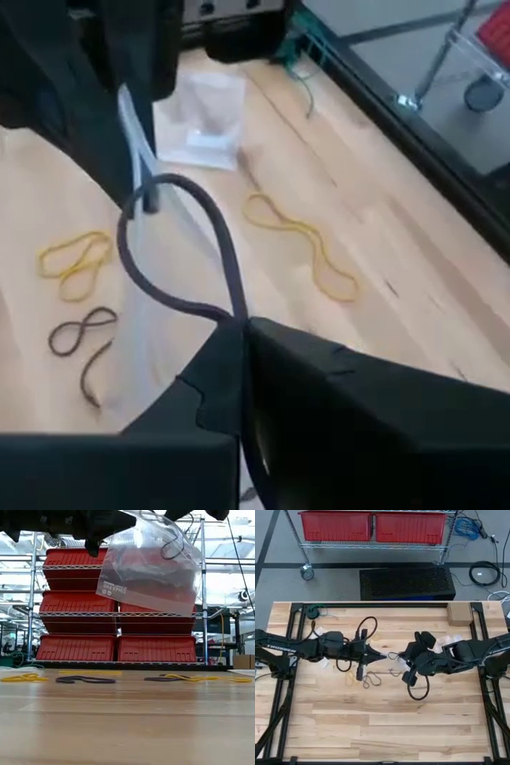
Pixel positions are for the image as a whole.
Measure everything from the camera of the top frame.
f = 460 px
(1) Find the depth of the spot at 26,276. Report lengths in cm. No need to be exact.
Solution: 38 cm
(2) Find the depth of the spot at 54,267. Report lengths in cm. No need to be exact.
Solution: 39 cm
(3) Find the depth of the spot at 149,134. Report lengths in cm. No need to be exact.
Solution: 13 cm
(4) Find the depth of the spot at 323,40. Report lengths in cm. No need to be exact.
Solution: 61 cm
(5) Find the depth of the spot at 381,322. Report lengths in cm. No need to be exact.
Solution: 42 cm
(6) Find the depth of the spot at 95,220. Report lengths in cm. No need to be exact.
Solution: 43 cm
